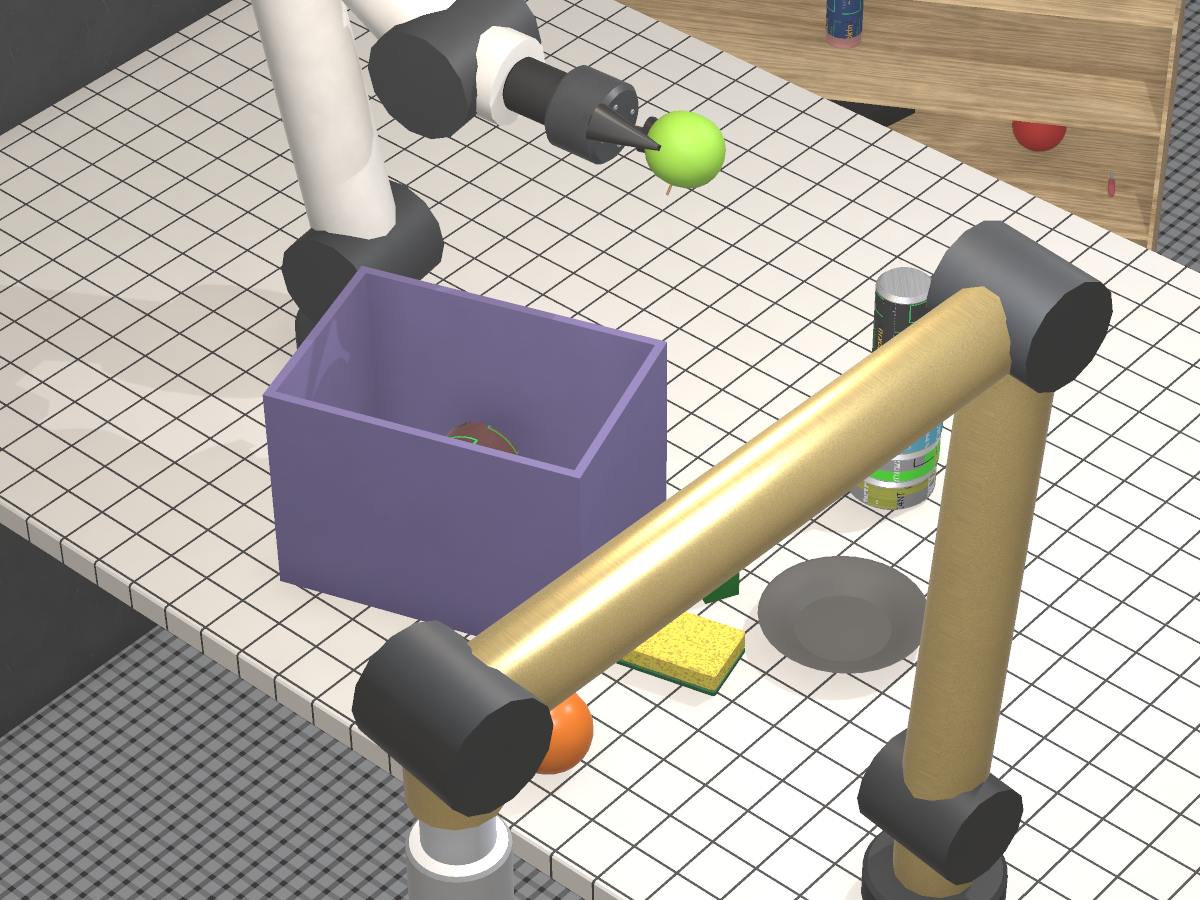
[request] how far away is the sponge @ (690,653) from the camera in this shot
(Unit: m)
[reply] 3.01
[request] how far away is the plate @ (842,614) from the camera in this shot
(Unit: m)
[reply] 3.08
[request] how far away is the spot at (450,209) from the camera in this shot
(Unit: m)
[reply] 3.56
